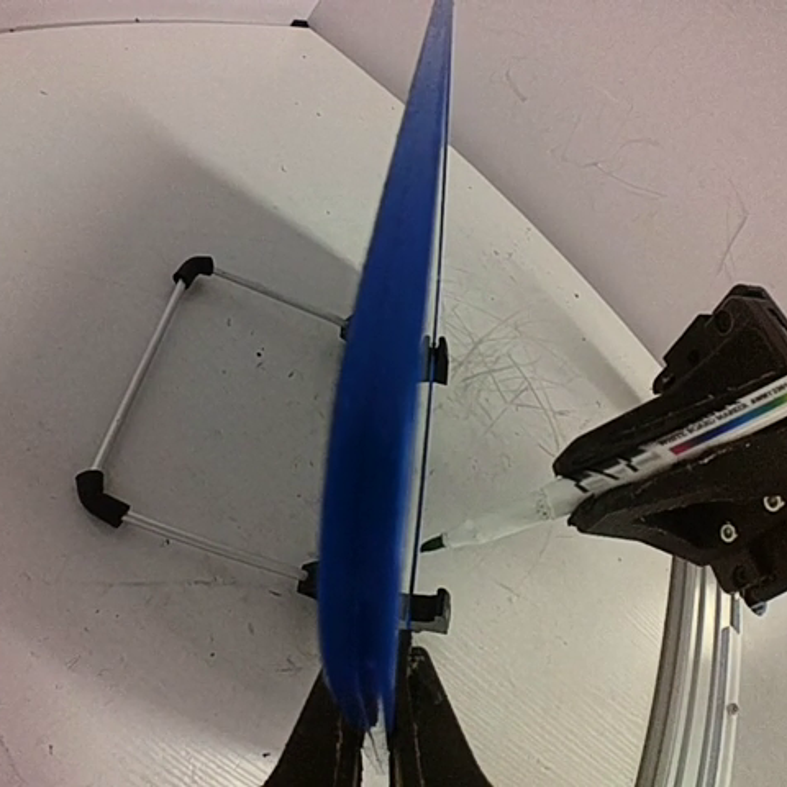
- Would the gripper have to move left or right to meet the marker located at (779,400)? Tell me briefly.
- Going by the photo, right.
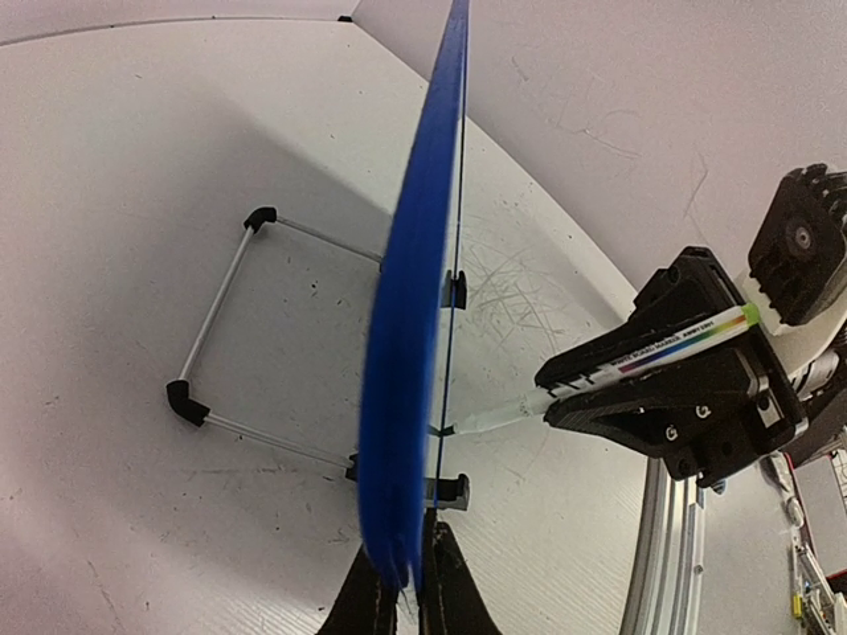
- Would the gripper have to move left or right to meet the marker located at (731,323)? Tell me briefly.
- Going by the photo, right.
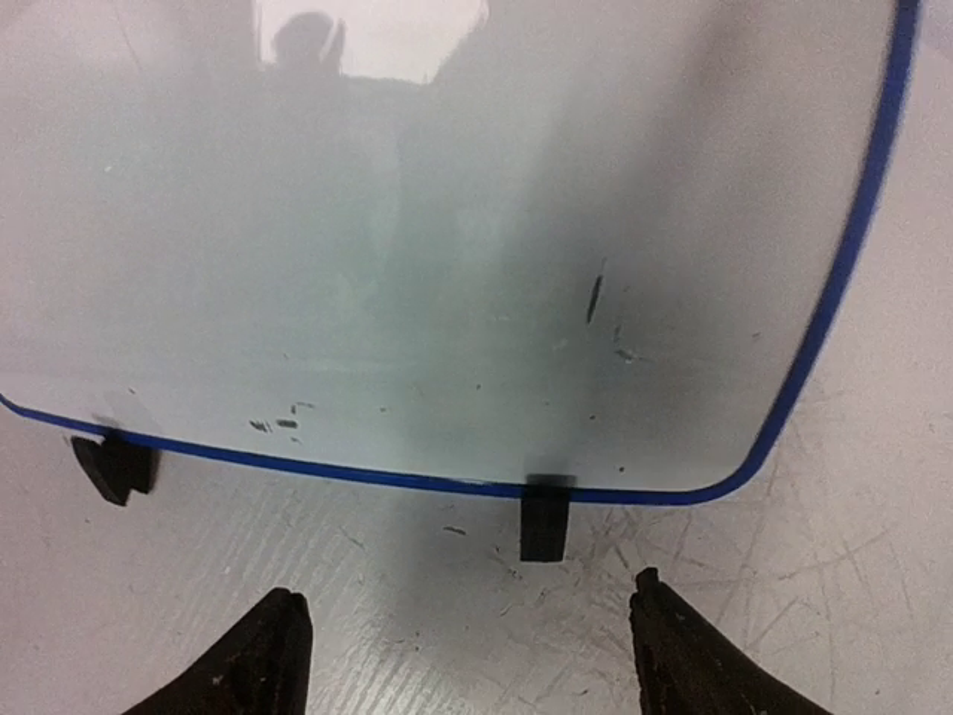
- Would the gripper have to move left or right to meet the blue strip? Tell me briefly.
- Going by the photo, right.
